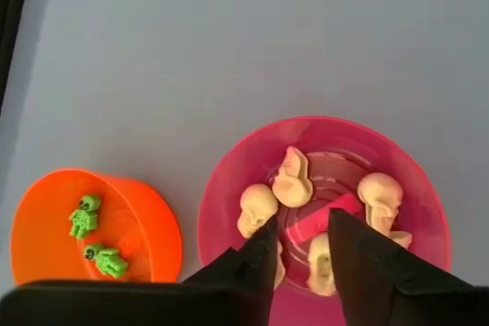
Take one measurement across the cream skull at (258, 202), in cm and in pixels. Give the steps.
Actual size: about 2.8 cm
Edges: (237, 222), (271, 191)
Apparent size = sqrt((271 - 237)^2 + (222 - 191)^2) = 46 px
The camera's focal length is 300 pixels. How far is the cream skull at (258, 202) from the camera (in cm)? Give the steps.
Depth = focal length * actual size / apparent size = 300 * 2.8 / 46 = 18.3 cm
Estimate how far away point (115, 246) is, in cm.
22.8
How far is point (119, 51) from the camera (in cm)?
21.9
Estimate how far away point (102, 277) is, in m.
0.226
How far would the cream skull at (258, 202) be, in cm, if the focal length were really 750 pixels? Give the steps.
Depth = focal length * actual size / apparent size = 750 * 2.8 / 46 = 45.7 cm
